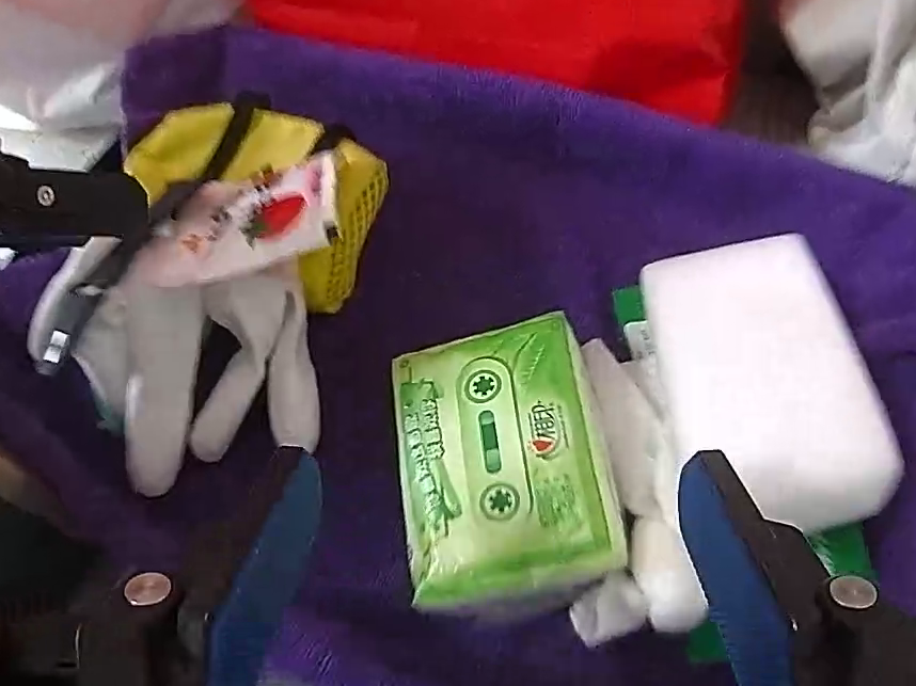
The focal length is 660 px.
(1) Which half of the photo would a careless crop have to discard to lose the white glove, left or right?
Solution: left
(2) Which side of the white glove do I nudge, left or right, so it ends up farther from the middle of the image?
Solution: right
(3) If the picture were reflected across its vertical centre line, is the white sponge then to the left or right of the green tissue pack?
Solution: left
(4) If a robot used the green tissue pack's position as its estimate of where the white sponge is, which way would that estimate be off in the image, left or right?
Solution: left
